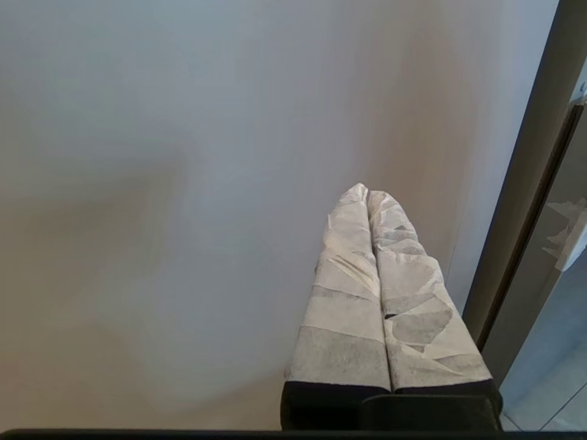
Prompt: Estimate how far from the lens the surface at (76, 277) is.
Response: 22.7 cm.

Prompt: Is the surface at (383, 29) further back in the scene than the surface at (227, 269)?
Response: No.

Prompt: Calculate the distance from the surface at (383, 29) to the surface at (227, 269).
Response: 18.7 cm.

Prompt: Find the distance between the surface at (27, 340) and the camera.
Response: 23.3 cm.

Prompt: I'm wondering how far the surface at (76, 277) is from the surface at (27, 340).
Response: 4.6 cm.

Prompt: Where along the depth axis is the surface at (83, 233), counting from the camera?
Response: 21.6 cm.

